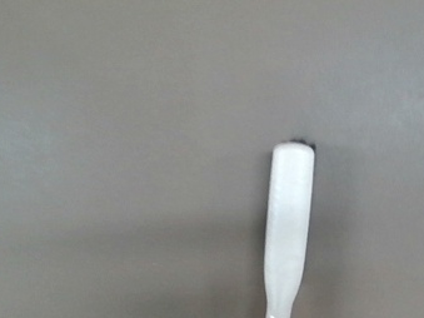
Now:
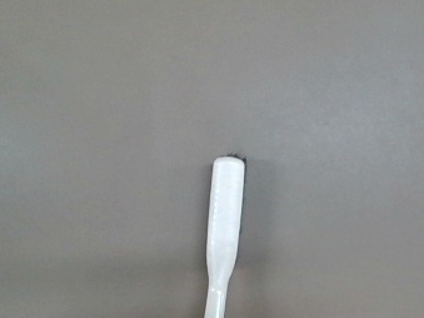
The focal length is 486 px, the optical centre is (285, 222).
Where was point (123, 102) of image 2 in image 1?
[160, 73]
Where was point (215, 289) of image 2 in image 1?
[275, 317]
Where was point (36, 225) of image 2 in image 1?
[60, 227]
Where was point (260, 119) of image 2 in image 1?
[334, 92]
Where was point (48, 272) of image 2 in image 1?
[74, 283]
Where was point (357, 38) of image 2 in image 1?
out of view
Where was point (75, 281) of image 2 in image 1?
[106, 294]
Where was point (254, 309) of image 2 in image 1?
out of view
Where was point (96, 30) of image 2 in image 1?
out of view
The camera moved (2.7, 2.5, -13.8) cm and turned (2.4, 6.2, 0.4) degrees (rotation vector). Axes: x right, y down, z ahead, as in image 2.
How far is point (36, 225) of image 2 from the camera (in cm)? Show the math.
In image 1: (60, 227)
Lens distortion: small
Corrected for the turn = (60, 227) rotated by (-2.4, -6.2, -0.4) degrees = (-8, 250)
Disparity in x = -8 − 36 = -44 px
Pixels from centre = -8 − 285 = -293 px
Depth = (focal length × move right − pixels from centre × move ahead) / disparity = (486 × 2.7 − (-293) × (-13.8)) / (-44) = (1312.2 − 4043.4) / (-44) = -2731.2 / (-44) = 62.1 cm
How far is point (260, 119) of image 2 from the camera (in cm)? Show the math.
In image 1: (334, 92)
Lens distortion: small
Corrected for the turn = (334, 92) rotated by (-2.4, -6.2, -0.4) degrees = (280, 114)
Disparity in x = 280 − 260 = 20 px
Pixels from centre = 280 − 285 = -5 px
Depth = (focal length × move right − pixels from centre × move ahead) / disparity = (486 × 2.7 − (-5) × (-13.8)) / 20 = (1312.2 − 69) / 20 = 1243.2 / 20 = 62.2 cm
